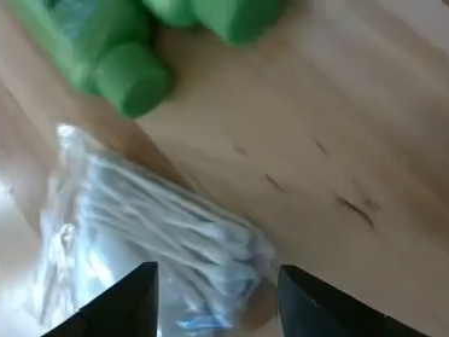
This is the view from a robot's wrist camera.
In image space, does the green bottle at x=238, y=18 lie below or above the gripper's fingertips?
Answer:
above
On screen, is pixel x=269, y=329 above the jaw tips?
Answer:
no
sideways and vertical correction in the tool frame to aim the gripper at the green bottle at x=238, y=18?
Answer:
0.4 centimeters right / 7.1 centimeters up
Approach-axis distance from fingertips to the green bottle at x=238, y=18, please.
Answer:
2.0 centimeters
